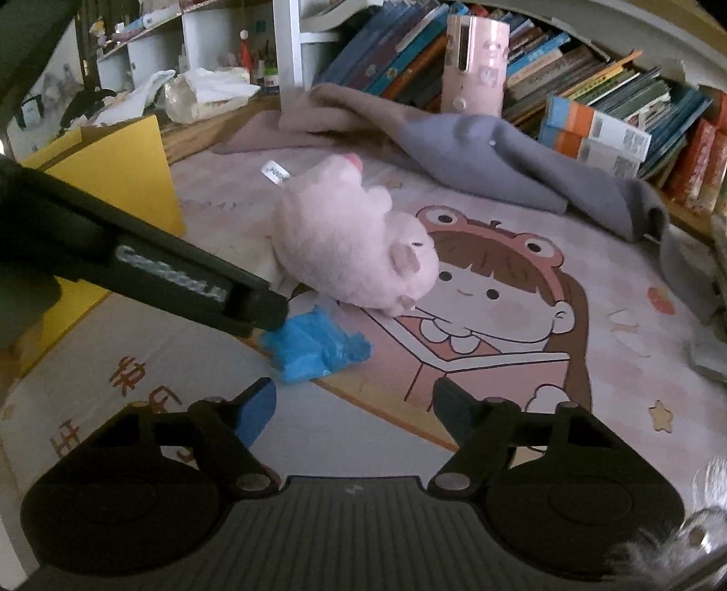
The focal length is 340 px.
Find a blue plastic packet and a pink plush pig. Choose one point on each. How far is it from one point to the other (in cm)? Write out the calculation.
Blue plastic packet: at (311, 348), depth ≈ 17.2 cm
Pink plush pig: at (339, 238), depth ≈ 18.4 cm
Difference across the image ≈ 6.0 cm
Depth difference = 18.4 − 17.2 = 1.2 cm
Distance = √(difference across the image² + depth difference²) = √(6.0² + 1.2²) = 6.1 cm
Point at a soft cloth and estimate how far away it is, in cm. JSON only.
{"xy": [478, 154], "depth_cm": 31.4}
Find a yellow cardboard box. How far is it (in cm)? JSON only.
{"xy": [117, 162], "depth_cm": 20.1}
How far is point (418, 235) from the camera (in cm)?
19.5
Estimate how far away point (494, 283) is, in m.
0.236
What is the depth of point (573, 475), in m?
0.050
